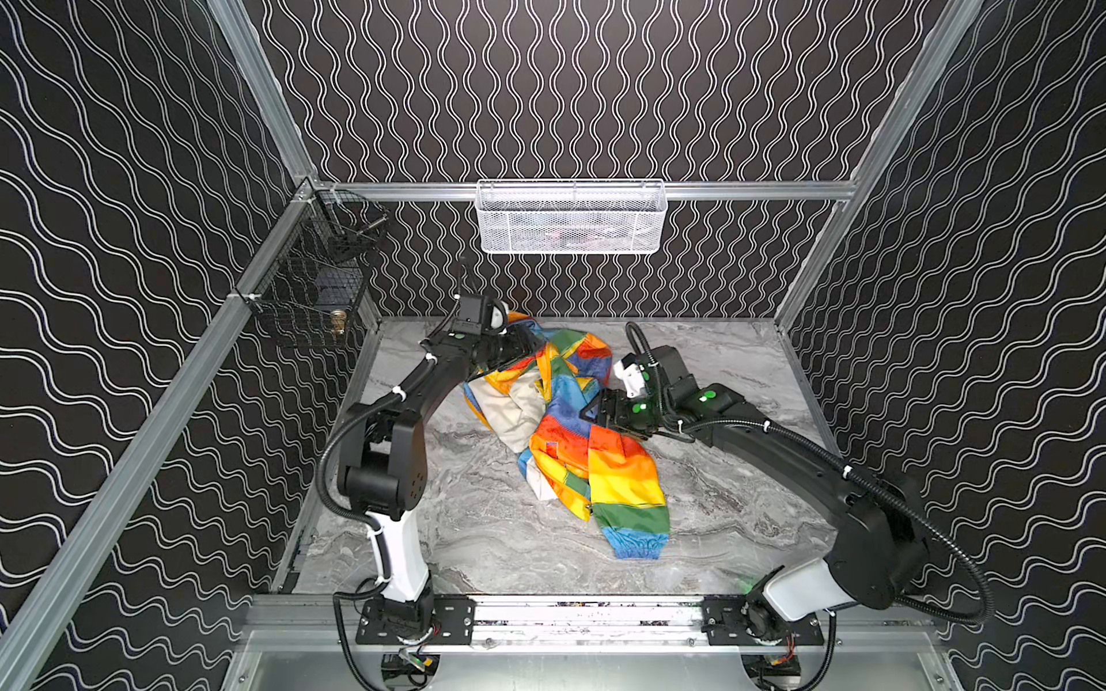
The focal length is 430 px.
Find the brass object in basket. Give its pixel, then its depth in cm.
(339, 315), 82.0 cm
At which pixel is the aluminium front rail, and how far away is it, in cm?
(538, 626), 76.2 cm
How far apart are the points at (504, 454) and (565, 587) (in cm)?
30.0
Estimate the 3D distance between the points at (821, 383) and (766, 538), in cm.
46.0
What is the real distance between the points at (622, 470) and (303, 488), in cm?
69.4
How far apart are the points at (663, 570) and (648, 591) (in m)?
0.047
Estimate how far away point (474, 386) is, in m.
1.036
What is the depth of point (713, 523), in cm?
86.7
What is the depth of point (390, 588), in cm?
62.1
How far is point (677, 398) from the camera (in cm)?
63.9
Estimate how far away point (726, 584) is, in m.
0.801
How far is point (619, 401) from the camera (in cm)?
72.5
